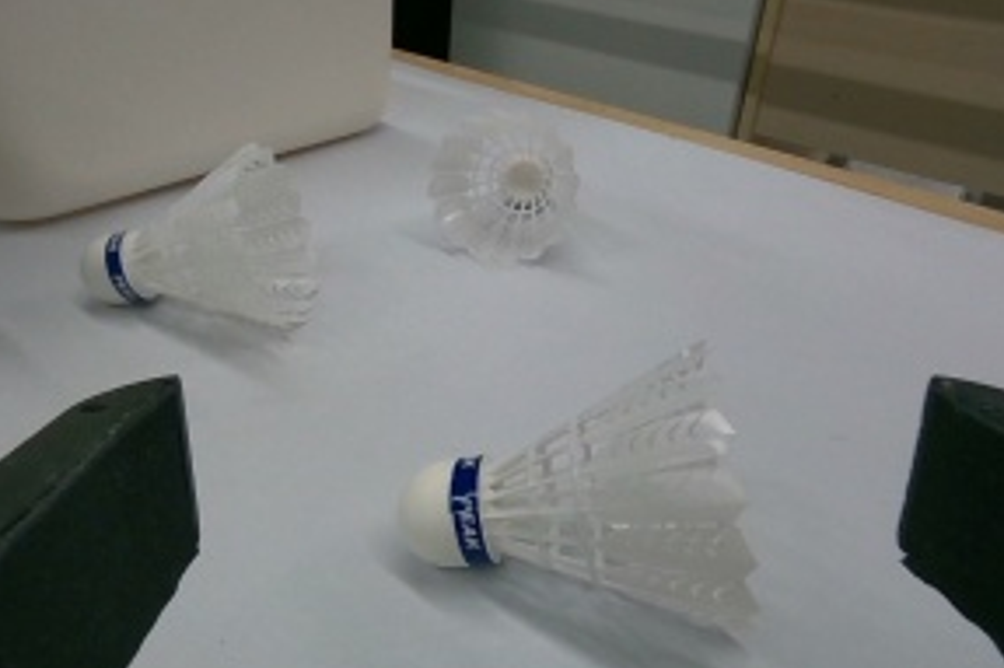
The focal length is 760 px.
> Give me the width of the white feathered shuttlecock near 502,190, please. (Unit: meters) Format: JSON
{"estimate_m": 0.06}
